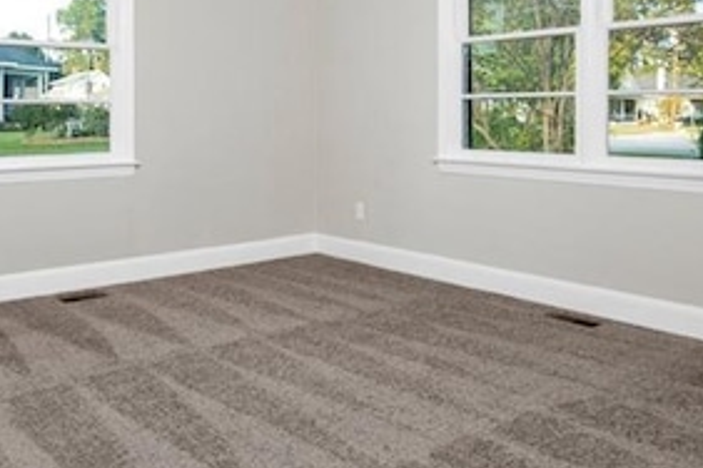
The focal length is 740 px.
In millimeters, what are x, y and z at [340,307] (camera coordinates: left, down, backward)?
(81, 381, -4194)

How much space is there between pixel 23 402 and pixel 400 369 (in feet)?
4.91

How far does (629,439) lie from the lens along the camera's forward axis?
8.78ft

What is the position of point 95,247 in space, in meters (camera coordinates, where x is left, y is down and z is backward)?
(1.61, 0.08, -4.56)

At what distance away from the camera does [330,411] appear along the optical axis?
9.17 ft

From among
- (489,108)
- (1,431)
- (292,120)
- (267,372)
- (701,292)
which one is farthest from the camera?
(292,120)

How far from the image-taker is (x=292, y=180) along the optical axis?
5.54 meters

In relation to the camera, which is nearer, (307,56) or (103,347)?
(103,347)

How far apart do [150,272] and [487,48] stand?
2571mm

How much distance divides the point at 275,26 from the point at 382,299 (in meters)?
2.21

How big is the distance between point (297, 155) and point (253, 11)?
3.71 feet

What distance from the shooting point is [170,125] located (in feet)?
15.8

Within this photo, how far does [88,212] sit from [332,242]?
6.06 feet

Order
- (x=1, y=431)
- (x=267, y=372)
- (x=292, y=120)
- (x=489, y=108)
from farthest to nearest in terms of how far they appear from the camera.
(x=292, y=120) > (x=489, y=108) > (x=267, y=372) > (x=1, y=431)

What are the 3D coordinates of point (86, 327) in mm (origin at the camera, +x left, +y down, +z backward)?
(1347, 459, -3721)

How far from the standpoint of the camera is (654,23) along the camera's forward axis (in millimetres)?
3743

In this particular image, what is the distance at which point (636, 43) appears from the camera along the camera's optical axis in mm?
3870

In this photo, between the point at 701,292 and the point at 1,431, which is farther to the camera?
the point at 701,292

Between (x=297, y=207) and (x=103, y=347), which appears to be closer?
(x=103, y=347)

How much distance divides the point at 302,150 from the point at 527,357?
2.66 meters

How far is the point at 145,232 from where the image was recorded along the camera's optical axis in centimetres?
478

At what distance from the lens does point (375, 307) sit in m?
4.21

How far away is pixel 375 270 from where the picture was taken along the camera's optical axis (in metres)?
5.13
